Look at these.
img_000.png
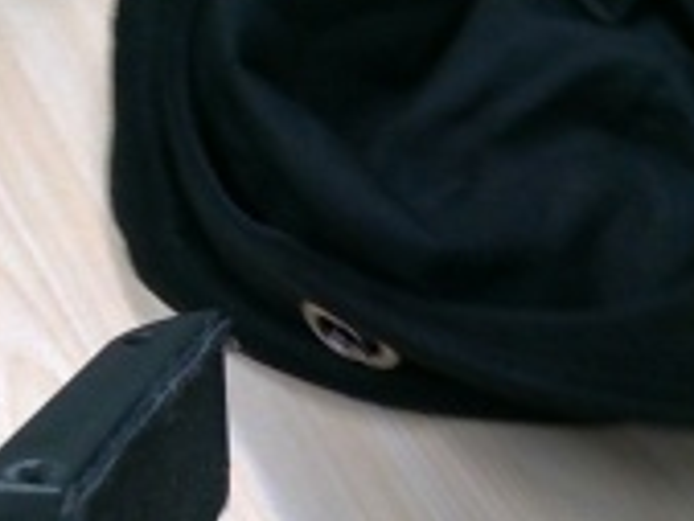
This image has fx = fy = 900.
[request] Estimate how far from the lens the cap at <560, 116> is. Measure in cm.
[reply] About 24.4 centimeters
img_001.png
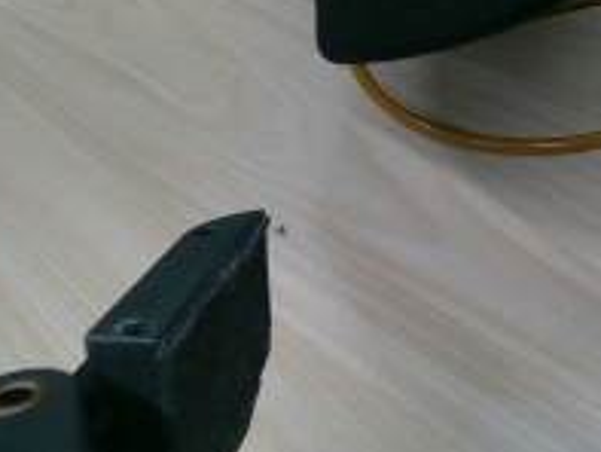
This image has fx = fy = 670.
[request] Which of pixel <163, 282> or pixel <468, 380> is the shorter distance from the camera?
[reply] Pixel <163, 282>
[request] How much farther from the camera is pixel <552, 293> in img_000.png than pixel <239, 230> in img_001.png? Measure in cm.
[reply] 11.7 centimeters
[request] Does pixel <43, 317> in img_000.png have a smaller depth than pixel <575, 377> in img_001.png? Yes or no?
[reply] No
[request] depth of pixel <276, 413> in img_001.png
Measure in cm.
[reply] About 18.8 centimeters
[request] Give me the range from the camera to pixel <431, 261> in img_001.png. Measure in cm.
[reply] About 20.4 centimeters
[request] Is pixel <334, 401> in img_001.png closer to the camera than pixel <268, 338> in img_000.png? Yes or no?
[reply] Yes
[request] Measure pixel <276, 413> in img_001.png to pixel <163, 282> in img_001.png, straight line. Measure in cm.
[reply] About 11.7 centimeters
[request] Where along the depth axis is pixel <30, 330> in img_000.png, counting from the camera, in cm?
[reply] About 25.9 centimeters
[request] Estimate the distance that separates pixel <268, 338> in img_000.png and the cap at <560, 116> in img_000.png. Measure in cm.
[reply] About 9.9 centimeters
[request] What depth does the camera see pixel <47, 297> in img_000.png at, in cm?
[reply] About 26.6 centimeters
